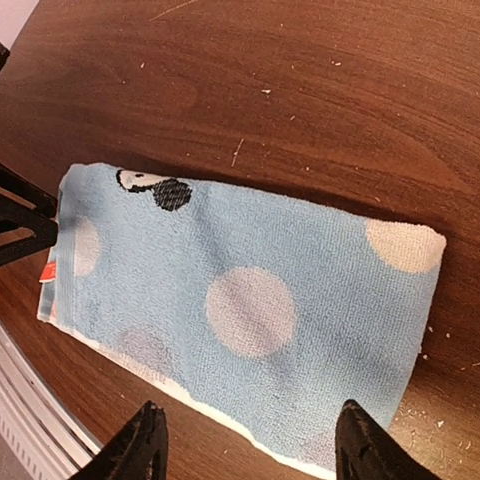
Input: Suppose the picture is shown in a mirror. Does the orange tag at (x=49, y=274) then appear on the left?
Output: No.
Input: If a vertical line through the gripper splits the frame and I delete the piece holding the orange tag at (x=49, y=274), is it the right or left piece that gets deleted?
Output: Left.
